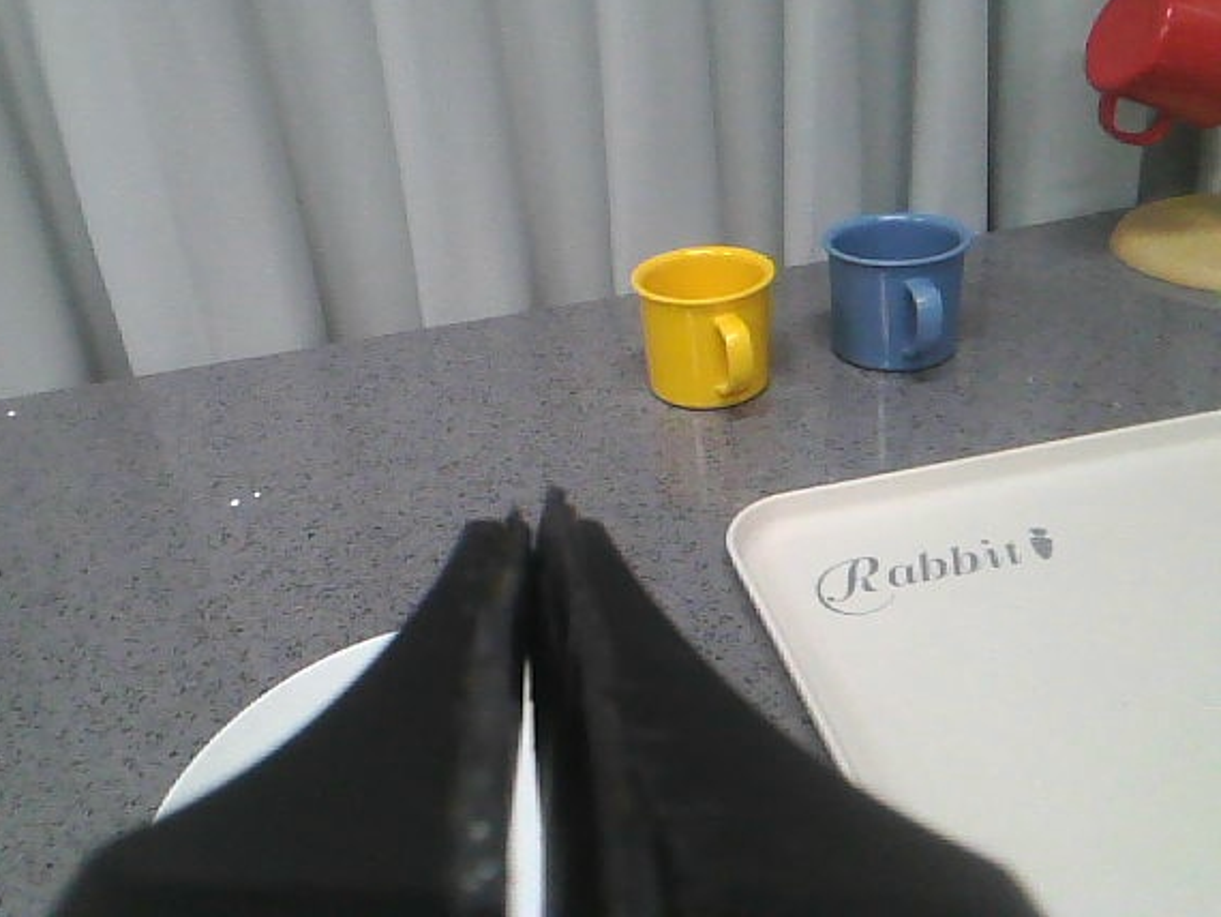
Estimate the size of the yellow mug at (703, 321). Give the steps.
Actual size ~ 9.4 cm
Edge pixels: (703, 247), (703, 408)
Size in pixels = 408 - 247 = 161 px
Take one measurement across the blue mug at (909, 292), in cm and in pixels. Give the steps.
Actual size ~ 6.6 cm
Edge pixels: (832, 292), (960, 292)
Size in pixels = 960 - 832 = 128 px
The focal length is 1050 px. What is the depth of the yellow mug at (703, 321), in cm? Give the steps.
Depth = focal length * actual size / size in pixels = 1050 * 9.4 / 161 = 61.3 cm
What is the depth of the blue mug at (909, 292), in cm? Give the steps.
Depth = focal length * actual size / size in pixels = 1050 * 6.6 / 128 = 54.1 cm
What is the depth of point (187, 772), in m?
0.356
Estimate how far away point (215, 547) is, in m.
0.516
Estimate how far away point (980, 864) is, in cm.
6.1
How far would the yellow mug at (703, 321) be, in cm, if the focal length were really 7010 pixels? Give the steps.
Depth = focal length * actual size / size in pixels = 7010 * 9.4 / 161 = 409.3 cm
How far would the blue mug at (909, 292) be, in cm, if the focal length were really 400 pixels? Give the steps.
Depth = focal length * actual size / size in pixels = 400 * 6.6 / 128 = 20.6 cm
